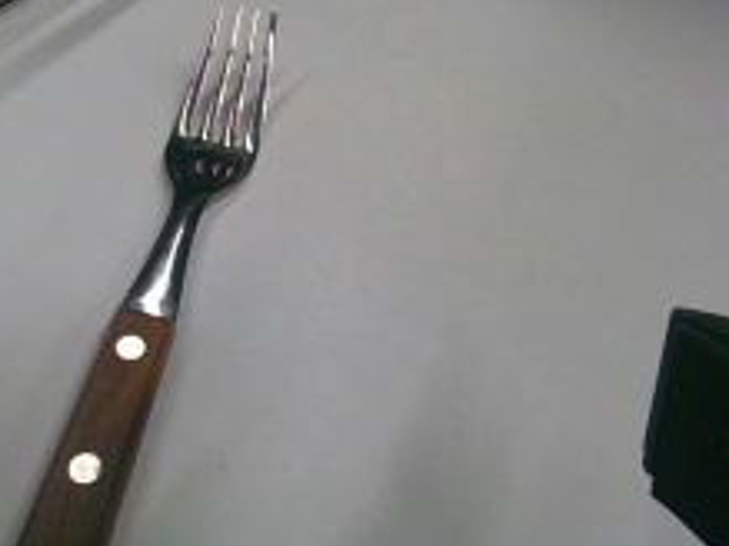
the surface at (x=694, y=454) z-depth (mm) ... 84
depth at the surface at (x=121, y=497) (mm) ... 127
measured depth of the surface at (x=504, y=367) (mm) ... 172
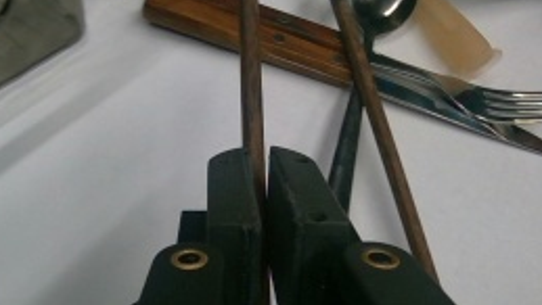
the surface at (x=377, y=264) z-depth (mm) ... 72
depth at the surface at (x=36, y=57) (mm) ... 176
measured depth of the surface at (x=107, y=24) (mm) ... 202
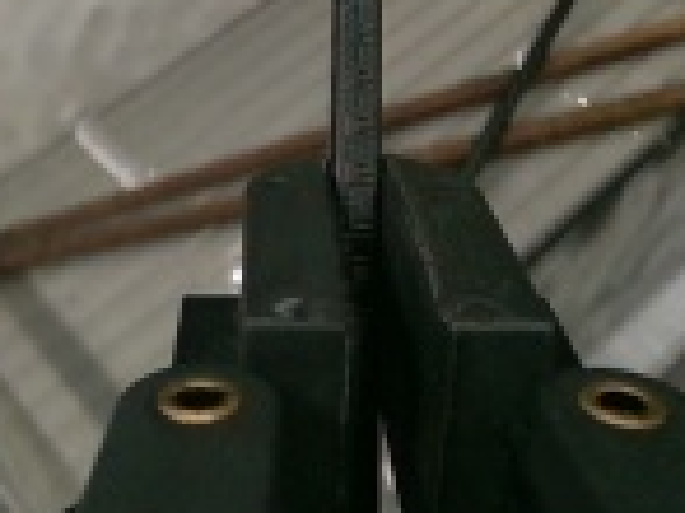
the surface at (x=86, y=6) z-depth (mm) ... 271
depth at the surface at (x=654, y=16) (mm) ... 305
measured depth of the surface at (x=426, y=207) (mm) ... 90
